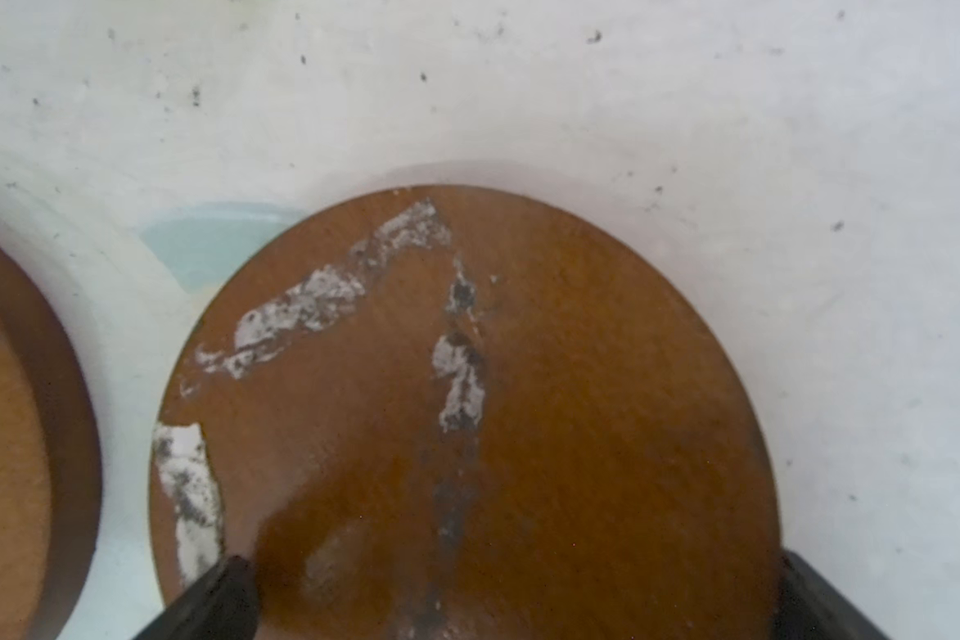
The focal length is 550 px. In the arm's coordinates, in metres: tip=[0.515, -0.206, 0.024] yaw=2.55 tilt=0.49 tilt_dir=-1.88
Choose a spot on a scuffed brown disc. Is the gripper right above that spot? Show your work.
Scuffed brown disc: at (461, 398)
Where the gripper would land: (505, 595)
Offset right in the image ≈ -0.006 m
Offset up in the image ≈ 0.033 m
Image right, in the arm's axes = (cos(yaw), sin(yaw)) = (cos(2.55), sin(2.55)) = (-0.830, 0.558)
Image up, in the arm's axes = (-sin(yaw), cos(yaw)) = (-0.558, -0.830)
Move = offset right × image right + offset up × image up = -0.006 × (-0.830, 0.558) + 0.033 × (-0.558, -0.830) = (-0.013, -0.031) m
Target = tip + move = (0.515, -0.206) + (-0.013, -0.031) = (0.502, -0.237) m
Length of the move = √((-0.013)² + (-0.031)²) = 0.034 m
Lined up (within 0.02 m)? 0.034 ≥ 0.02, so no
